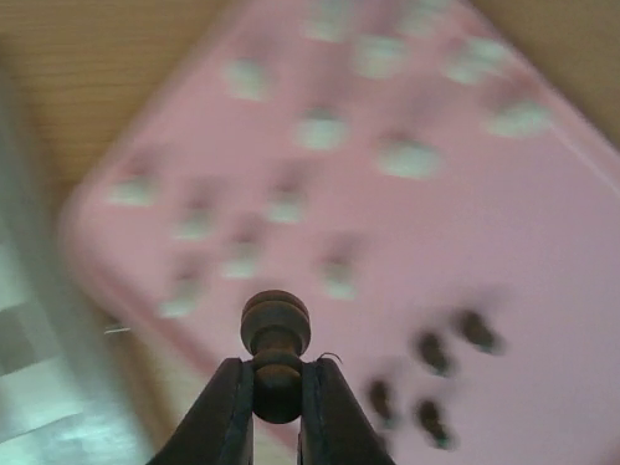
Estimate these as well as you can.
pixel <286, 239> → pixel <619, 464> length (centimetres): 21.5
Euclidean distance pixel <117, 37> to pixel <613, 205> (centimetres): 26.4
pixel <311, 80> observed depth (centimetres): 23.9
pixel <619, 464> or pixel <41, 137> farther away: pixel <619, 464>
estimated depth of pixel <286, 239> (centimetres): 25.1
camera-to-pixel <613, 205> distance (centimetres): 25.7
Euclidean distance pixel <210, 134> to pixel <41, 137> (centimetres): 8.6
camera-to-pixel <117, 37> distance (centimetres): 23.0
